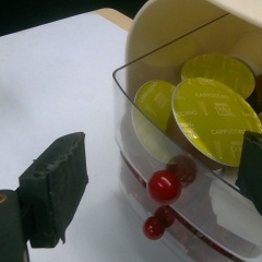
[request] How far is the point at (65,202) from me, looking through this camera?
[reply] 7.5 cm
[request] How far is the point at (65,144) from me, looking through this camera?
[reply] 8.6 cm
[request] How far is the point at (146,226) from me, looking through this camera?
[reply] 18.2 cm
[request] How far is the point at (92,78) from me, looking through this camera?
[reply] 38.8 cm
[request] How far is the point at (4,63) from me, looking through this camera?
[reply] 39.4 cm
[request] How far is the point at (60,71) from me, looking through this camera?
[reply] 39.2 cm
